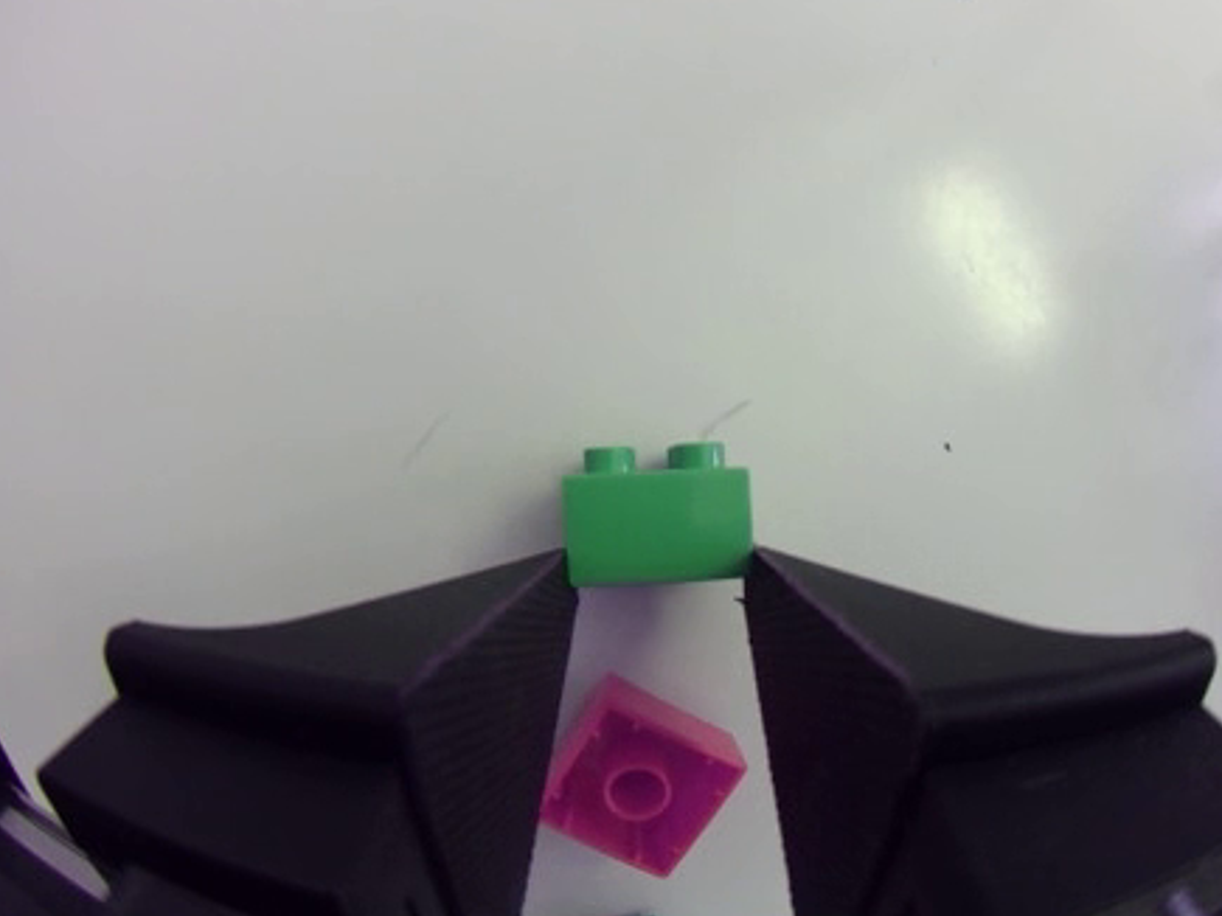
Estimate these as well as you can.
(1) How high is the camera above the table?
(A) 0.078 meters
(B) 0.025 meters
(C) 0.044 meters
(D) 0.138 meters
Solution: (D) 0.138 meters
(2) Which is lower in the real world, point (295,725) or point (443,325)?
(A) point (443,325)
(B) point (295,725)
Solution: (A) point (443,325)
